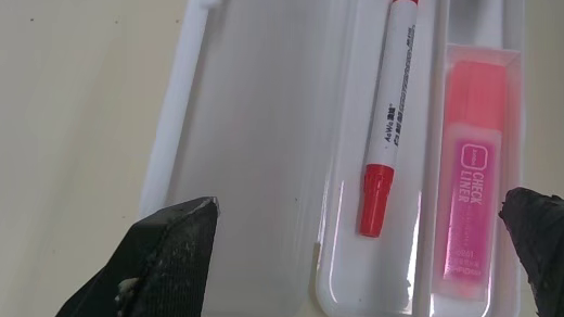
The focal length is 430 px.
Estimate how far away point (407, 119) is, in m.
0.200
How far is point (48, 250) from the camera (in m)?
0.199
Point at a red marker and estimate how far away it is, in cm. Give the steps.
Location: (388, 112)
Endpoints: (374, 110), (402, 115)
Apparent size = sqrt((402 - 374)**2 + (115 - 110)**2) = 28 px
Physical size ~ 1.3 cm
Distance from the camera = focal length * physical size / apparent size = 430 * 1.3 / 28 = 20.0 cm
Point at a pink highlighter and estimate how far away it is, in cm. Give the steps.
Location: (475, 103)
Endpoints: (439, 188), (498, 192)
Apparent size = sqrt((498 - 439)**2 + (192 - 188)**2) = 59 px
Physical size ~ 2.5 cm
Distance from the camera = focal length * physical size / apparent size = 430 * 2.5 / 59 = 18.2 cm
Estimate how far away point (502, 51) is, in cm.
19.9
